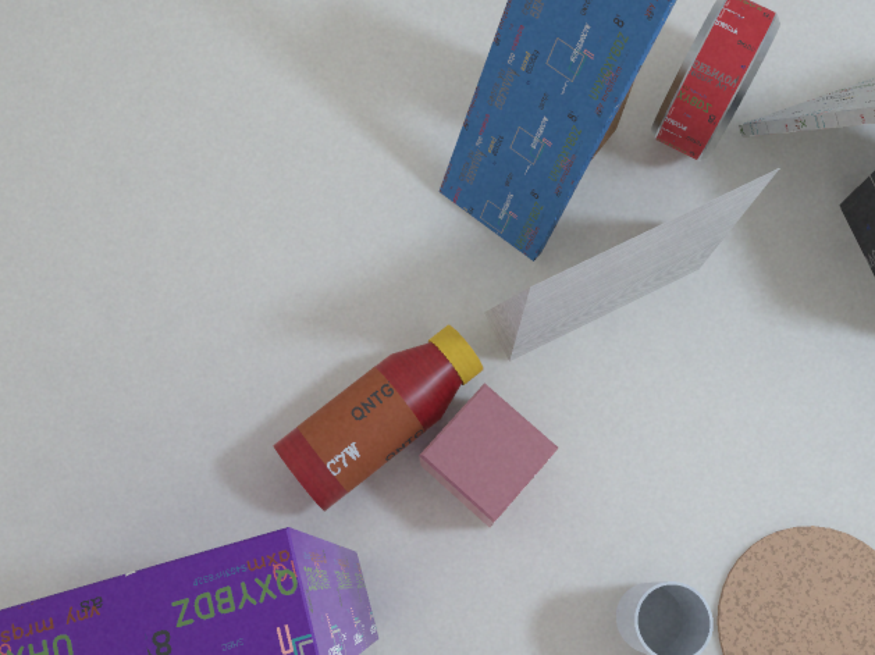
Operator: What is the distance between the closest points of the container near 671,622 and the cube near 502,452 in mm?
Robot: 73
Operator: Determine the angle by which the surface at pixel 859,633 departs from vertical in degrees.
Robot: 90
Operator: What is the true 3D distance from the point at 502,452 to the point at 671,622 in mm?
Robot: 127
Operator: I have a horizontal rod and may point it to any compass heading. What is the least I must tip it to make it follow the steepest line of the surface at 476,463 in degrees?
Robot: 0
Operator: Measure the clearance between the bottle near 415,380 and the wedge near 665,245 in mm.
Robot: 17
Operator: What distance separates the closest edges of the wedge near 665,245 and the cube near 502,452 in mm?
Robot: 26
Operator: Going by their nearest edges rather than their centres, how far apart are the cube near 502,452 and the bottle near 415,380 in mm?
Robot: 7
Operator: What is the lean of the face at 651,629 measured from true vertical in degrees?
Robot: 90
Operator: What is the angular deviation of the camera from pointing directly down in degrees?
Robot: 14
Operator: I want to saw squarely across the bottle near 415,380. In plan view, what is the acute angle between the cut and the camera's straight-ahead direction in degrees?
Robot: 39
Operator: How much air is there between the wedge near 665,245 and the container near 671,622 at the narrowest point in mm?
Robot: 133
